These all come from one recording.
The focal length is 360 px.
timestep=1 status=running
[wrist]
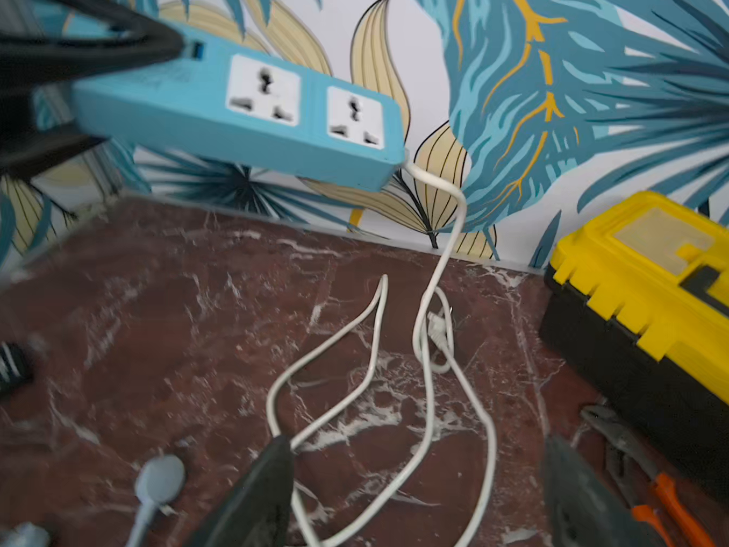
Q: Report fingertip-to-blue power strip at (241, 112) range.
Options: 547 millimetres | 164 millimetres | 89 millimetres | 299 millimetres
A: 164 millimetres
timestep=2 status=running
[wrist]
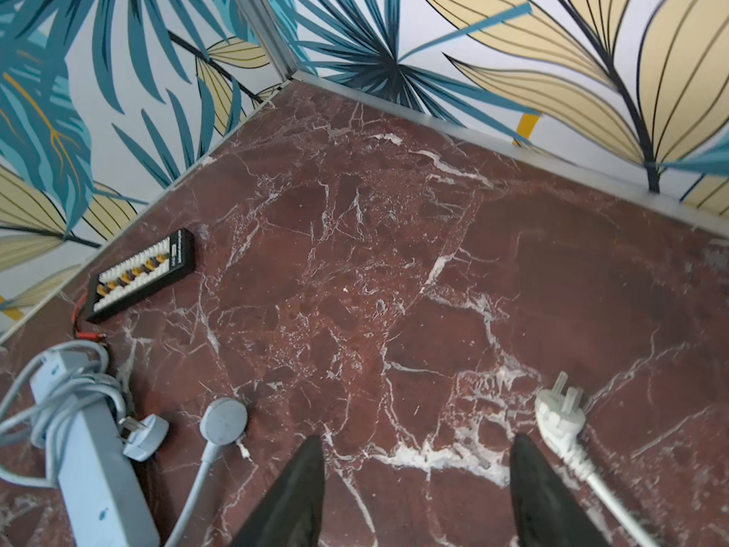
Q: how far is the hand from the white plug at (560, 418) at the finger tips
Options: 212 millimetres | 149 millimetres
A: 212 millimetres
